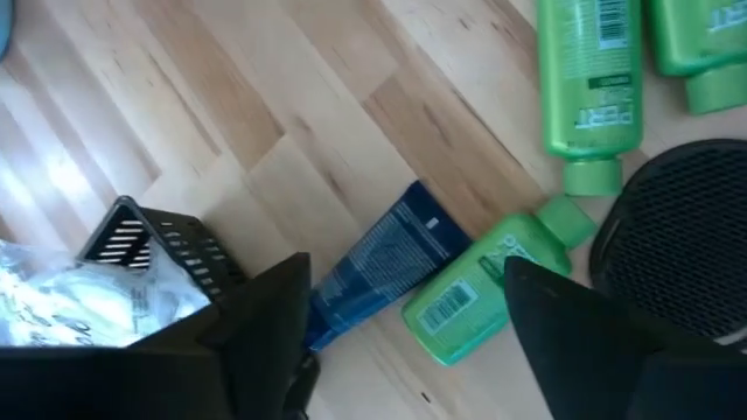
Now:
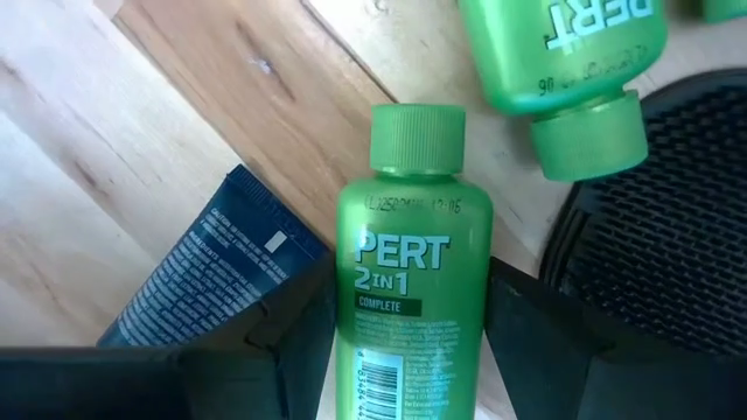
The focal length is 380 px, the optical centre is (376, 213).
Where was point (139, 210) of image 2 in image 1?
[358, 201]
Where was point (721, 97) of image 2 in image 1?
[706, 155]
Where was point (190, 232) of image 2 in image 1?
[389, 213]
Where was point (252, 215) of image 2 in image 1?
[421, 207]
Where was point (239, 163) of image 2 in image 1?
[417, 179]
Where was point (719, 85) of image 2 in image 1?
[704, 148]
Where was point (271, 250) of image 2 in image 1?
[429, 227]
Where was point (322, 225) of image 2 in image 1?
[459, 216]
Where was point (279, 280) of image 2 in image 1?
[432, 243]
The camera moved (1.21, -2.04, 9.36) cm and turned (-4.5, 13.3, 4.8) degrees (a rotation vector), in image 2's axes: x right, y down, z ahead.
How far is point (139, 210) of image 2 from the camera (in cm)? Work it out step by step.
Match in image 1: (358, 201)
Lens distortion: small
Without the rotation = (358, 201) rotated by (4.5, -13.3, -4.8) degrees = (264, 175)
Shift in x = 264 − 139 = 125 px
Pixels from centre = 264 − 376 = -112 px
Depth = (focal length × move right − pixels from centre × move ahead) ÷ shift = (380 × 1.21 − (-112) × 9.36) ÷ 125 = (459.8 − (-1048.32)) ÷ 125 = 1508.12 ÷ 125 = 12.1 cm
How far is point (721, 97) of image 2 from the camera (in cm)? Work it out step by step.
Match in image 1: (706, 155)
Lens distortion: small
Without the rotation = (706, 155) rotated by (4.5, -13.3, -4.8) degrees = (573, 114)
Shift in x = 573 − 721 = -148 px
Pixels from centre = 573 − 376 = 197 px
Depth = (focal length × move right − pixels from centre × move ahead) ÷ shift = (380 × 1.21 − 197 × 9.36) ÷ (-148) = (459.8 − 1843.92) ÷ (-148) = -1384.12 ÷ (-148) = 9.4 cm
